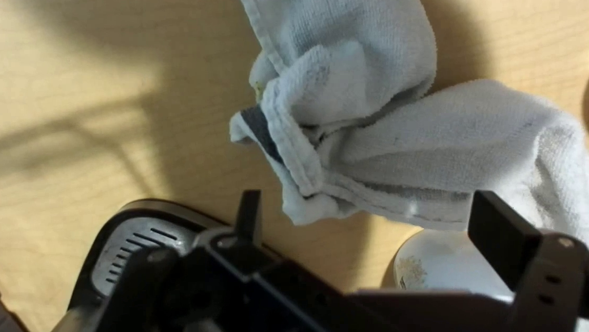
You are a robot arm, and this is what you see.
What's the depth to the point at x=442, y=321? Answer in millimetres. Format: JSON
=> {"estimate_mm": 87}
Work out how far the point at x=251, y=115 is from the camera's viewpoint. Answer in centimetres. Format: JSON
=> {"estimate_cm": 21.7}
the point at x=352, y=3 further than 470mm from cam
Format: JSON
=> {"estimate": false}
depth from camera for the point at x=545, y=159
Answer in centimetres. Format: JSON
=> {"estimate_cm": 21.8}
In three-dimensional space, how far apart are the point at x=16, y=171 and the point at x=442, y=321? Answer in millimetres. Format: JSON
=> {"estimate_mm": 313}
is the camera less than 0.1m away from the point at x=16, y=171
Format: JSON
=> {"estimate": false}
